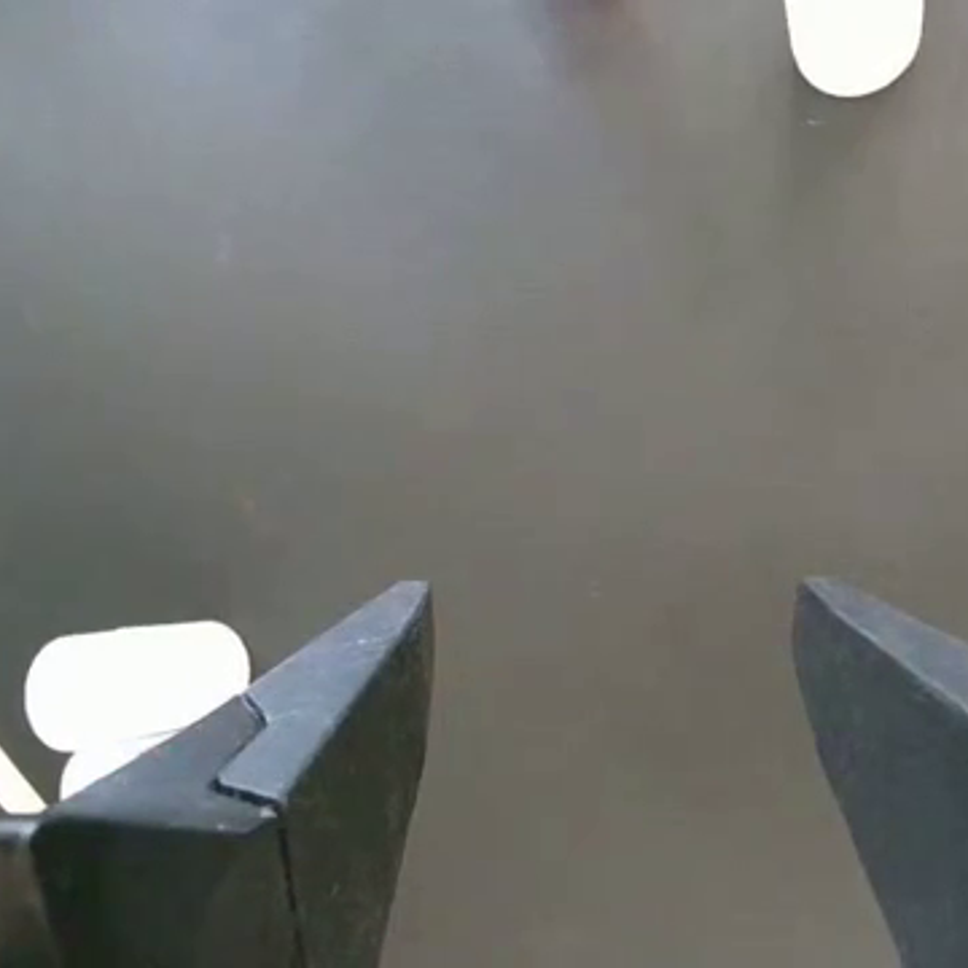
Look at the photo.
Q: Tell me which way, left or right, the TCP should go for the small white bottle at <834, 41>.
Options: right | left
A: right
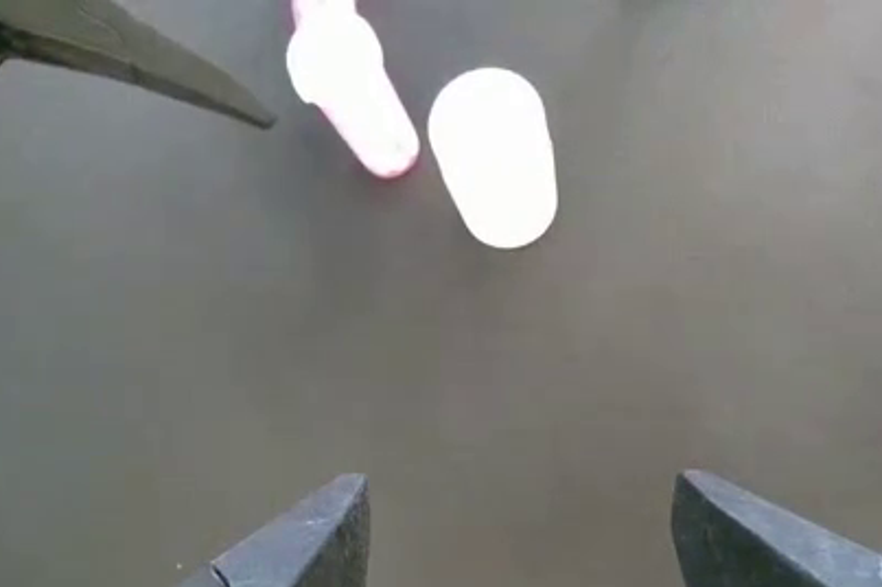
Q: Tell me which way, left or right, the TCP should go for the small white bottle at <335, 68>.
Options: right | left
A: left
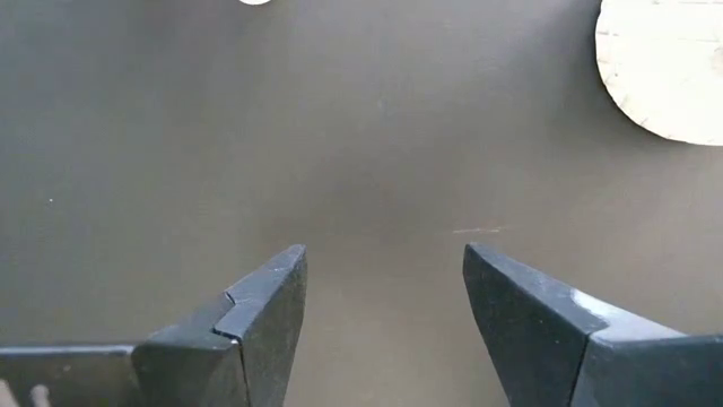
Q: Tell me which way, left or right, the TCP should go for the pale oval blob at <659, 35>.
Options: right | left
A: right
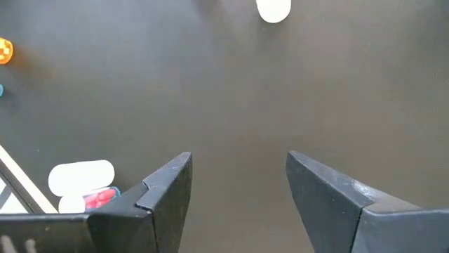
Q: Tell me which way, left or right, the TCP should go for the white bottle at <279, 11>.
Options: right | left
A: right
